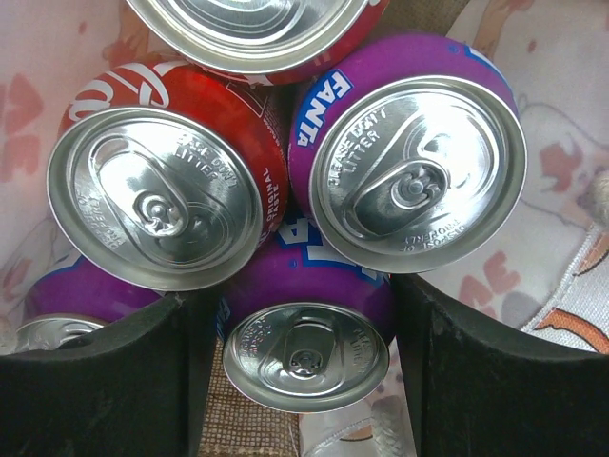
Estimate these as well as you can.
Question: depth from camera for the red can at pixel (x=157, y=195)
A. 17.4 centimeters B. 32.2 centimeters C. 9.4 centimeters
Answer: C

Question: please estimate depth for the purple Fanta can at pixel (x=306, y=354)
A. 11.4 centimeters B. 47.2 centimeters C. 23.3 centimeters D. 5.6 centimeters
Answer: A

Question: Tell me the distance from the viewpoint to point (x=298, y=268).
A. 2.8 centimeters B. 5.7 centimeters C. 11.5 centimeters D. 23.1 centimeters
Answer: C

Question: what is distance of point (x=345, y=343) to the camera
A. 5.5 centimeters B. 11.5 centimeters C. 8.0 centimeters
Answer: B

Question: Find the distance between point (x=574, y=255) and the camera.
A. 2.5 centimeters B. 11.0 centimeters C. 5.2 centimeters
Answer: B

